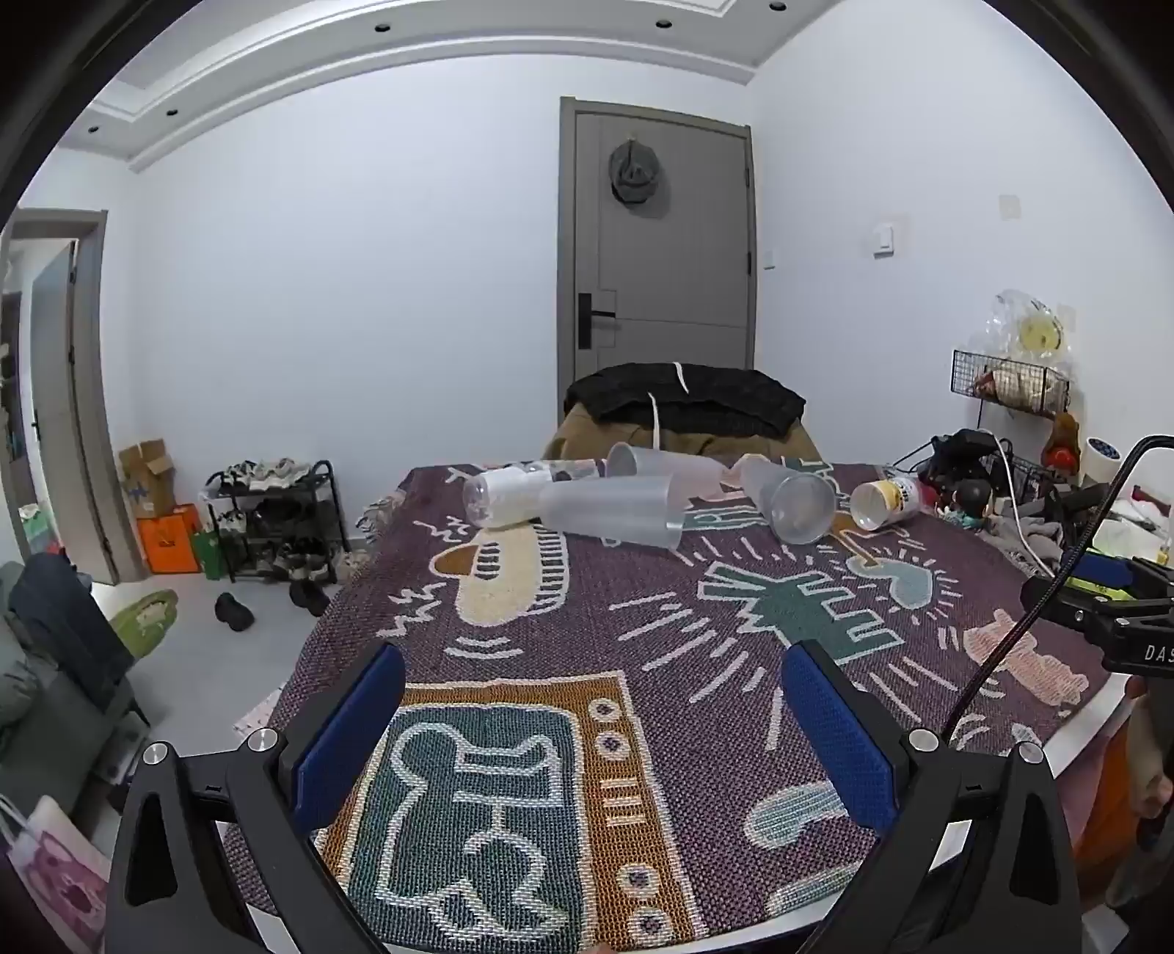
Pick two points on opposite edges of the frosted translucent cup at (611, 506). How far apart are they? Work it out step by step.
Real span ≈ 6.6 cm
Opposite edges: (607, 538), (615, 478)
Span in pixels = √((615 - 607)² + (538 - 478)²) = 61 px
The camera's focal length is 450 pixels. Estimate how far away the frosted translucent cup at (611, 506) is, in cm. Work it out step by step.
Depth = focal length · real span / span in pixels = 450 · 6.6 / 61 = 48.7 cm
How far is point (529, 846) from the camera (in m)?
0.18
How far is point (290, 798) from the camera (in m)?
0.05
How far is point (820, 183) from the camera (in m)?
1.16
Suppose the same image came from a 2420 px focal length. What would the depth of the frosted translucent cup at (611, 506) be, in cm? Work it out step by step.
Depth = focal length · real span / span in pixels = 2420 · 6.6 / 61 = 261.8 cm
